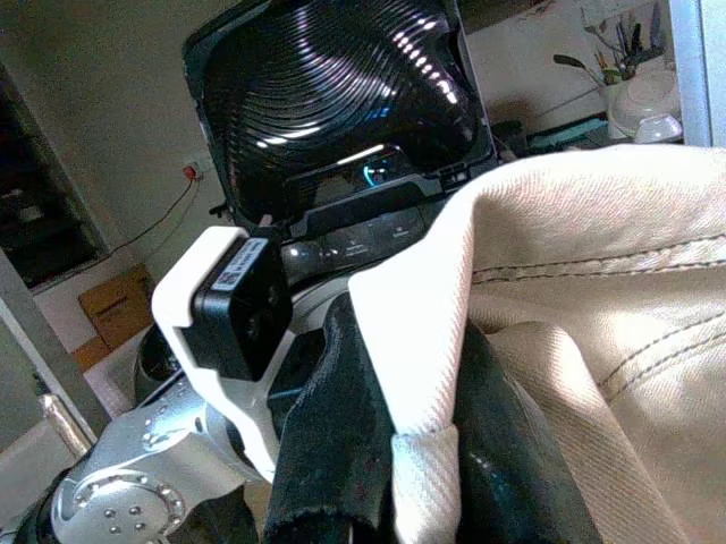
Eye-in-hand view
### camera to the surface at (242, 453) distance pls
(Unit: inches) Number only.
7.8

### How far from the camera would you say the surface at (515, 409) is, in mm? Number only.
61

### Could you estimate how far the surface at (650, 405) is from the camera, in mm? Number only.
100

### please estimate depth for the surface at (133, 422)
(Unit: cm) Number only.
23.4

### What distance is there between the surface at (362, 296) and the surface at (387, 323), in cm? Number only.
0.7

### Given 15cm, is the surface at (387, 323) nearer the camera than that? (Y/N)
Y

